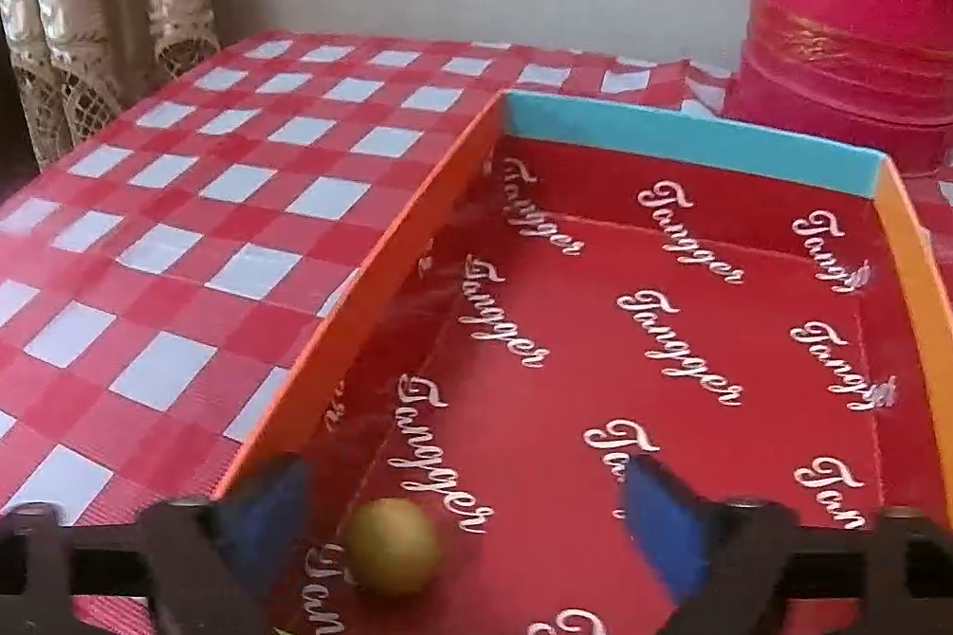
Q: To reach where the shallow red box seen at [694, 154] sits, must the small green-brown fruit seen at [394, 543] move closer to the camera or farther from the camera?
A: farther
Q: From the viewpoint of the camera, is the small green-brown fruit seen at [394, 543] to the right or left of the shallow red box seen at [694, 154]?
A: left
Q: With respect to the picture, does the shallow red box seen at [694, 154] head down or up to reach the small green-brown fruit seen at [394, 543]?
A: down
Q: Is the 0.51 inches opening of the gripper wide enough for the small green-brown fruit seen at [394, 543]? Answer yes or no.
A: no
